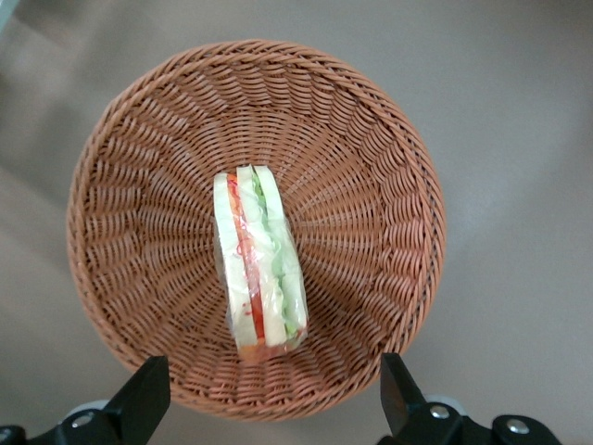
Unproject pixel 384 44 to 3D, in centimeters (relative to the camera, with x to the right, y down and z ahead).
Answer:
(7.4, -16.0, 31.3)

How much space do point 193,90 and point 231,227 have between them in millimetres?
122

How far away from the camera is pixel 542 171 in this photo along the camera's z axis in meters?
0.315

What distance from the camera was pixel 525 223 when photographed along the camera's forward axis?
1.048 feet

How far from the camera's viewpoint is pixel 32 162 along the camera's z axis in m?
0.334

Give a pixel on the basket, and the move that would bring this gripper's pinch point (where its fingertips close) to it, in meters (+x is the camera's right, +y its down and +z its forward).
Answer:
(371, 139), offset (0.070, -0.123, 0.125)

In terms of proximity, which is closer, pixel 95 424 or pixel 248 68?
pixel 95 424

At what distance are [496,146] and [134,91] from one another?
30.4 cm

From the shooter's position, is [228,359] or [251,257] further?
[228,359]

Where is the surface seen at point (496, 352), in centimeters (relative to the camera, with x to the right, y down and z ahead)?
(18.2, 11.5, 32.9)

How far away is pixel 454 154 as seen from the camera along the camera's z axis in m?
0.317

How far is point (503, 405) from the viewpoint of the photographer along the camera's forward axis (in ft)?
1.092

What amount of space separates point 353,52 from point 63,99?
0.268 metres

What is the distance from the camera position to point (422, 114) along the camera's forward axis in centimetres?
31.6

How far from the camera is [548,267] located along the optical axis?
32.2cm

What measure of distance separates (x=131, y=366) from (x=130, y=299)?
0.179ft

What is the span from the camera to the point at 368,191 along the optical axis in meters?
0.313

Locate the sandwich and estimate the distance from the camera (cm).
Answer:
(260, 264), 23.3 cm

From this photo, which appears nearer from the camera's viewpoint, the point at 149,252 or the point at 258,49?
the point at 258,49
